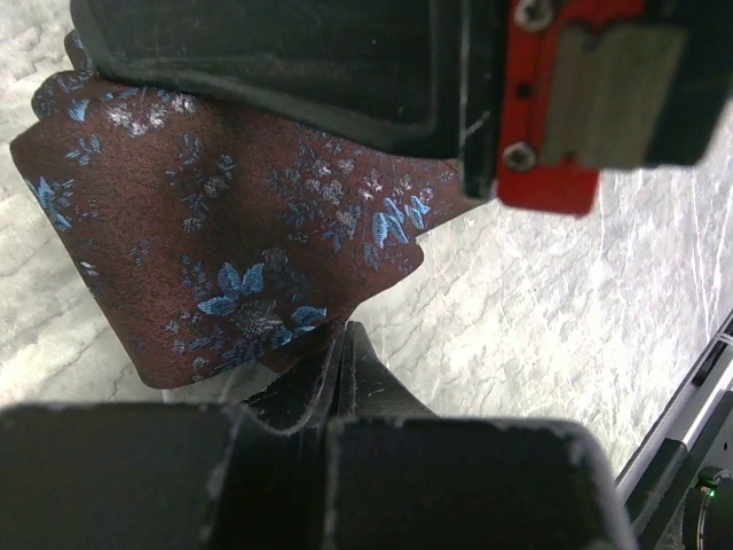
1. How far back from the lens is point (217, 132)?
Estimated at 9.8 cm.
2. Which has more distance from the camera: point (141, 504) or point (148, 225)?
The more distant is point (148, 225).
3. How far back from the lens is point (651, 175)?
The camera is 27.9 cm from point (651, 175).
4. Need the farther of point (44, 36) and point (424, 267) from the camera.
Point (424, 267), by depth.
5. Report the point-to-point distance between point (44, 36) and point (141, 504).
Roughly 12.7 cm.
6. How far apart, point to point, are point (424, 267) and point (612, 29)?
Somewhere around 15.1 cm.
